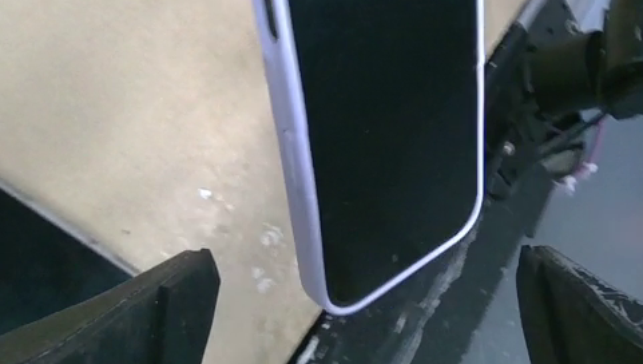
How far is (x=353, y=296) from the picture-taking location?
0.569ft

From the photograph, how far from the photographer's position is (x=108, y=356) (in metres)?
0.099

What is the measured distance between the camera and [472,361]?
0.402 metres

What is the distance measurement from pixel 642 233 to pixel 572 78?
26.2 cm

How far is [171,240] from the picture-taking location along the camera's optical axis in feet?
0.941

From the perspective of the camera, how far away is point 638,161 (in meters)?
0.589

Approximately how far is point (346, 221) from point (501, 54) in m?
0.346

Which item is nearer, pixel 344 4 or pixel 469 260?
pixel 344 4

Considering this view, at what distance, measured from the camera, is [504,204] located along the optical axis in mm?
435

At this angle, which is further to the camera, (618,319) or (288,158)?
(288,158)

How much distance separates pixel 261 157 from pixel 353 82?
0.176 m

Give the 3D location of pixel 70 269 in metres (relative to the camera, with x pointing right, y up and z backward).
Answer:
(-0.101, -0.035, -0.249)

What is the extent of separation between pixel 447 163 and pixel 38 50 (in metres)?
0.183

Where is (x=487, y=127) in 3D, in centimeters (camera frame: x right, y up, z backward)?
(12.9, 4.2, -43.2)

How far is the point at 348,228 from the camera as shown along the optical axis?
0.532ft

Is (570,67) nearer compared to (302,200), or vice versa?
(302,200)

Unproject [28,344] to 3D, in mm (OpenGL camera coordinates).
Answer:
(-42, -24, -91)

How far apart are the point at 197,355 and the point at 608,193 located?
1.687ft

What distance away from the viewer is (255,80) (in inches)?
12.59

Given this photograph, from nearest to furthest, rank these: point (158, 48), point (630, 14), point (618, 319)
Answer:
point (618, 319), point (158, 48), point (630, 14)

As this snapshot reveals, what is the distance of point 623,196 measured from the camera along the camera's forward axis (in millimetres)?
563

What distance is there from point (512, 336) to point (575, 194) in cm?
15.7

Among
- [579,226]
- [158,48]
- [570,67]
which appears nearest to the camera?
[158,48]
